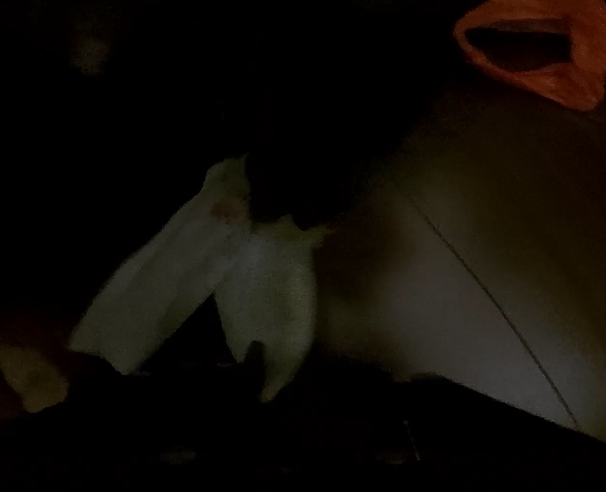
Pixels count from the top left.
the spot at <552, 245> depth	7.3 in
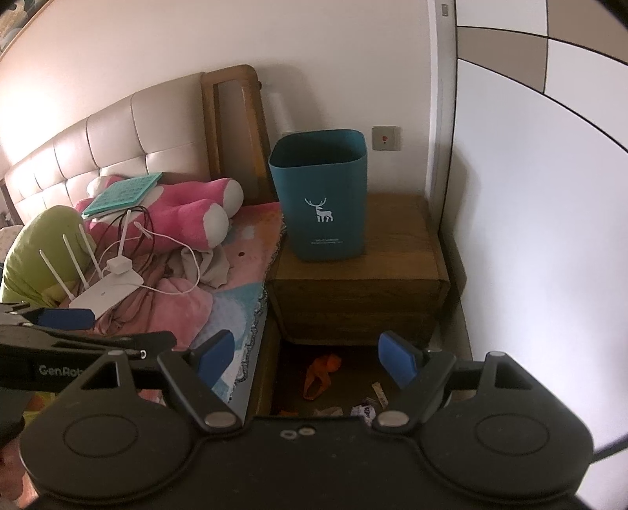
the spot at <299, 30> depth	23.6 in
